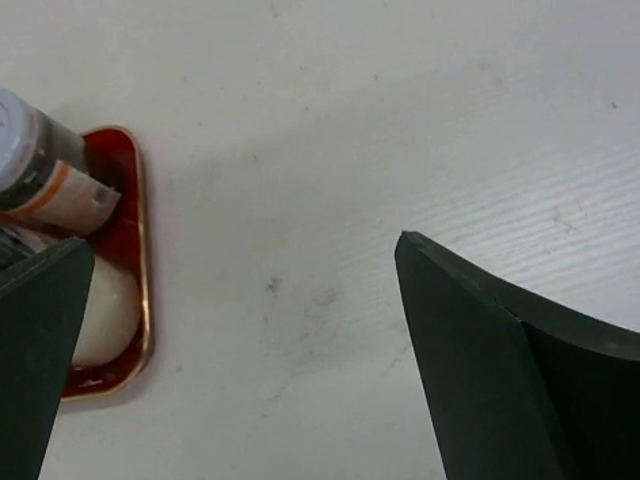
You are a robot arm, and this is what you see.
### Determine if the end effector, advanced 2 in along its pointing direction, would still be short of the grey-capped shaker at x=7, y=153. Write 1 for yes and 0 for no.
1

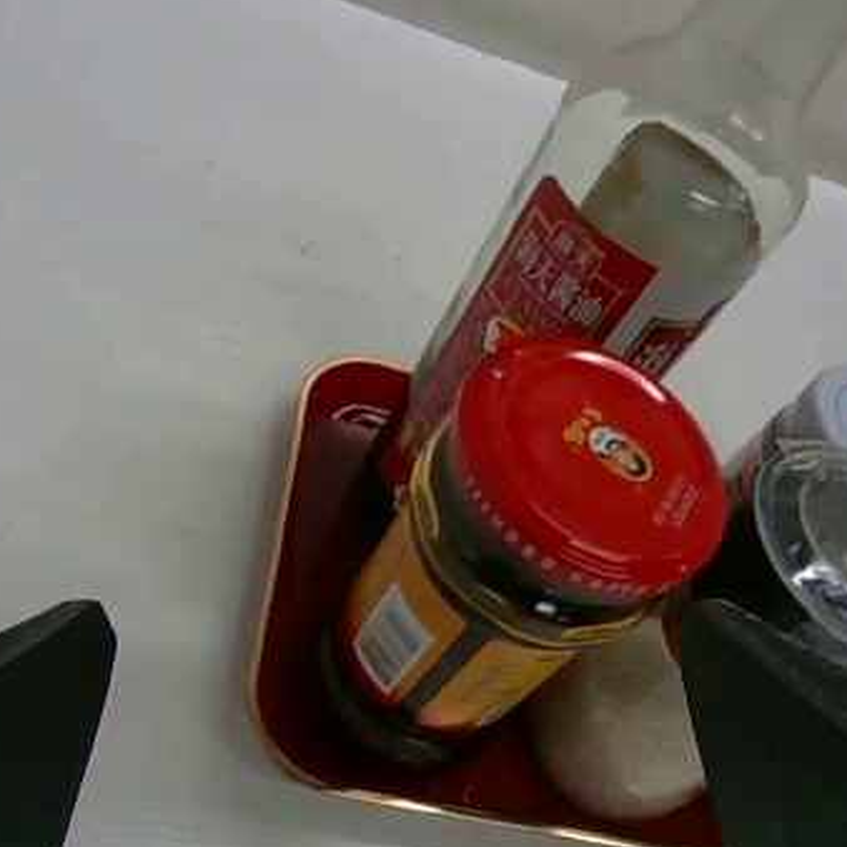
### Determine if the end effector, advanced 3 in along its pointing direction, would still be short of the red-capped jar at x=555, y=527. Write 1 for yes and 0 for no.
0

